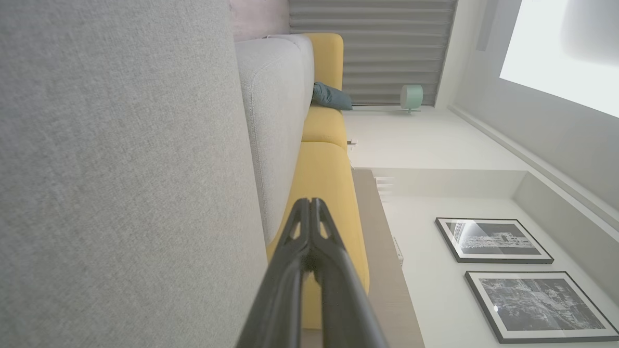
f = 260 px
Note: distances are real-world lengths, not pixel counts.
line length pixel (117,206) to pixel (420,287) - 162 cm
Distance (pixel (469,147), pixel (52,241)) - 296 cm
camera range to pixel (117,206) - 15 cm
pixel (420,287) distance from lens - 143 cm
